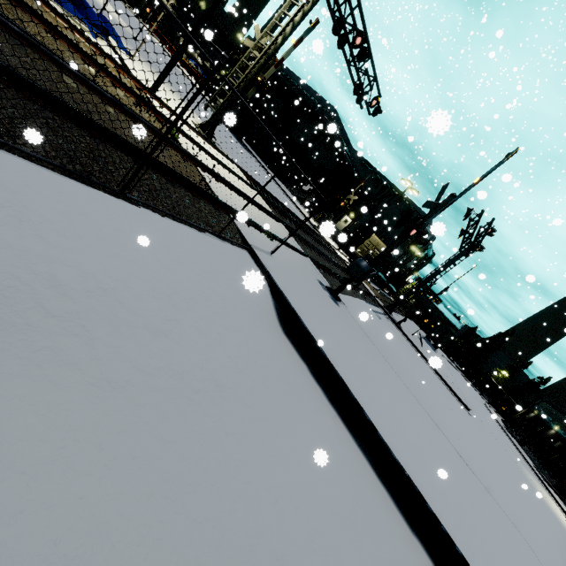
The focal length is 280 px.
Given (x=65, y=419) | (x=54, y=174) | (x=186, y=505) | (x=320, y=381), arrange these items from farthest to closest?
(x=320, y=381)
(x=54, y=174)
(x=186, y=505)
(x=65, y=419)

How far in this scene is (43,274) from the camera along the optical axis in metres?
2.42

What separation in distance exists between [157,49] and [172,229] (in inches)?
1803

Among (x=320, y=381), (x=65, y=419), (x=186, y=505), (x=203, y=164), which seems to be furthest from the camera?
(x=320, y=381)

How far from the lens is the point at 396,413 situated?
6410 millimetres

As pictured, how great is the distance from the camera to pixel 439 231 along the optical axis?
2.20m

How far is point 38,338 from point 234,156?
19.9 meters

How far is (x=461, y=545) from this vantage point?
4297 millimetres

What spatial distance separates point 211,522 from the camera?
226 cm

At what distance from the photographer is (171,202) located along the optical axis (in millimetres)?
5016

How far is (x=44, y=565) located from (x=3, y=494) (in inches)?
17.0

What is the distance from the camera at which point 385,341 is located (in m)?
14.1

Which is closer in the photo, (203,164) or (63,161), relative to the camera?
(63,161)

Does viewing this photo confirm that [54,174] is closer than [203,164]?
Yes

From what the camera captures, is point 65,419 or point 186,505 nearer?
point 65,419

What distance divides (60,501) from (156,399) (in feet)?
3.22

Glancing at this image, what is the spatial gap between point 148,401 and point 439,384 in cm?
2204

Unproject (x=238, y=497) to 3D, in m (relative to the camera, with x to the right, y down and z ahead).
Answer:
(-0.41, 1.96, 2.59)

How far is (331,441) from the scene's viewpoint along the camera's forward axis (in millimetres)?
4430

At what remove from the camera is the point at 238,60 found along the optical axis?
41.0ft

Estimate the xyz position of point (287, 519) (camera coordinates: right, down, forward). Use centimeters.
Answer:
(5, 237, 283)

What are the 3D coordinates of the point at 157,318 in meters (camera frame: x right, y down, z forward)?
(-1.38, 0.39, 3.11)

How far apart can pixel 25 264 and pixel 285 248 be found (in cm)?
757
